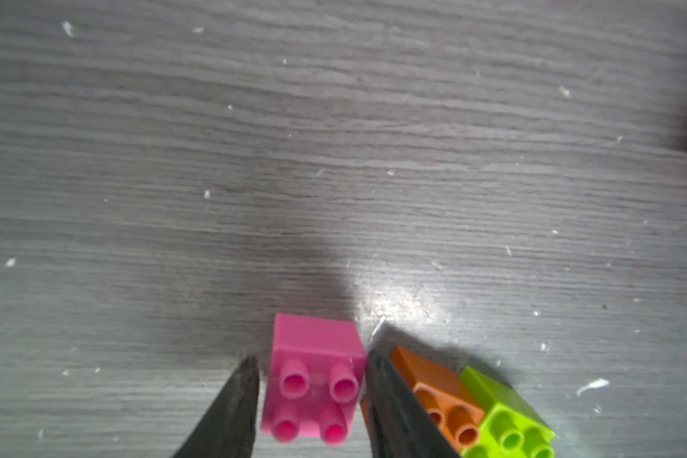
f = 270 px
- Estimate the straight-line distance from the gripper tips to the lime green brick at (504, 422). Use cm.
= 7.3
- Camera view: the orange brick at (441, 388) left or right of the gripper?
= right
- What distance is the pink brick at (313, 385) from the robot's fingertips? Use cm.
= 0.7
